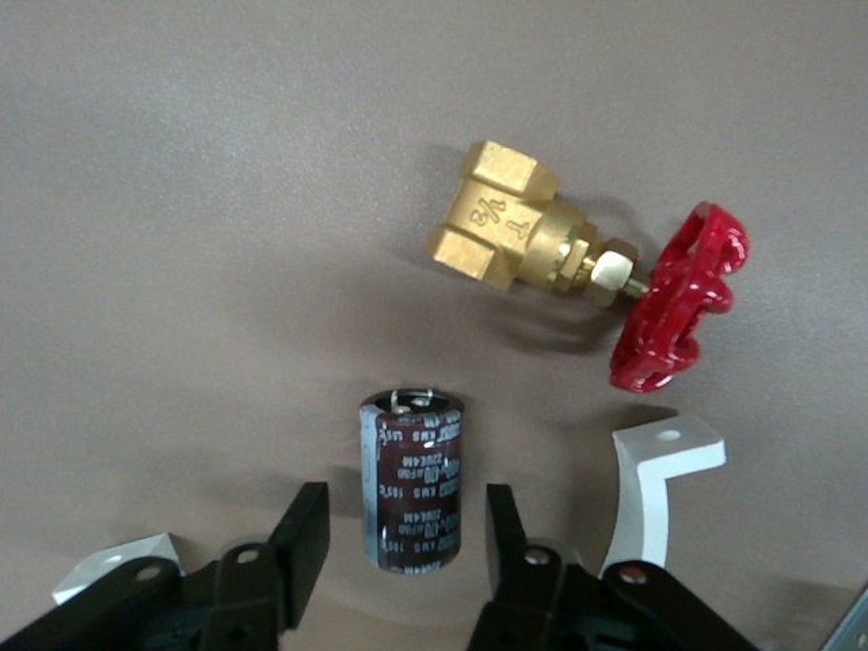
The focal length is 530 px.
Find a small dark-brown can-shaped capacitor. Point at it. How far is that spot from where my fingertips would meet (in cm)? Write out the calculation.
Where the fingertips would meet: at (405, 530), depth: about 16.4 cm
Small dark-brown can-shaped capacitor: at (411, 426), depth: about 14.1 cm
Ahead = object depth - fingertip depth = 14.1 - 16.4 = -2.3 cm
Right of the fingertips: about 0.3 cm
Down from the fingertips: about -3.7 cm
Straight-line distance = sqrt(ahead^2 + right^2 + down^2) = sqrt((-2.3)^2 + 0.3^2 + (-3.7)^2) = 4.4 cm
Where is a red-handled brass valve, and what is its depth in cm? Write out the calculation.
Pixel: (507, 231)
Edge pixels: (455, 201), (704, 312)
Size in pixels = sqrt((704 - 455)^2 + (312 - 201)^2) = 273 px
True size: about 6.8 cm
Distance = focal length * true size / size in pixels = 530 * 6.8 / 273 = 13.2 cm
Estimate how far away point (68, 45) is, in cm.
14.8
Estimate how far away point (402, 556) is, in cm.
14.6
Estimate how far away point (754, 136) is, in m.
0.155
